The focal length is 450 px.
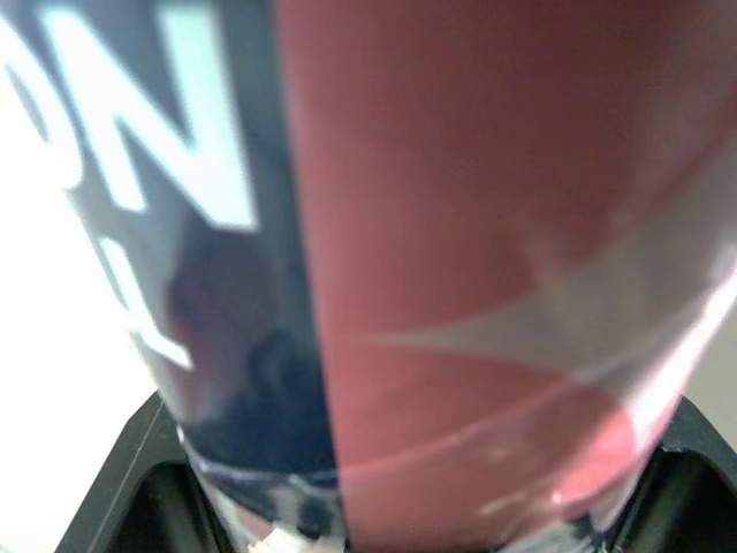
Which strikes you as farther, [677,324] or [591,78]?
[677,324]

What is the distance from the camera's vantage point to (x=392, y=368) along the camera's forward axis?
0.163 ft

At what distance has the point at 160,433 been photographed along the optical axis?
0.214ft

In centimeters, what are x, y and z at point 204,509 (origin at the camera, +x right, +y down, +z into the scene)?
(-2.4, 3.4, 6.6)

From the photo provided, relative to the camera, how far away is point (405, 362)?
49 millimetres

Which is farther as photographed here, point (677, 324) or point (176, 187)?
point (677, 324)

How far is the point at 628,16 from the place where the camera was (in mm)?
38

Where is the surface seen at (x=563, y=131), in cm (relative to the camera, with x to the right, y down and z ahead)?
(1.8, -1.3, 4.2)

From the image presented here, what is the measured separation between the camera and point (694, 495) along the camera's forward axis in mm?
62

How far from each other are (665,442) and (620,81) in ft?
0.17

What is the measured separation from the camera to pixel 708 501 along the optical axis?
0.06 metres

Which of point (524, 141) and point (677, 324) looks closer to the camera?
point (524, 141)

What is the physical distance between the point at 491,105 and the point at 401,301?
2.0 cm

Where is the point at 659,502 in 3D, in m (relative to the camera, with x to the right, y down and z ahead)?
(0.042, 0.033, 0.065)

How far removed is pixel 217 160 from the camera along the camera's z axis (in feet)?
0.14

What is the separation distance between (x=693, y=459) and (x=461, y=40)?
0.06 metres

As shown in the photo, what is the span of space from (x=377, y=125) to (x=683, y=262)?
47 millimetres

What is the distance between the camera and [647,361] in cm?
6.4

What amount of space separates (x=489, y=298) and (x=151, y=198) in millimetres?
36

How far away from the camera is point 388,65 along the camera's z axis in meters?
0.04

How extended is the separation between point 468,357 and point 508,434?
0.01m
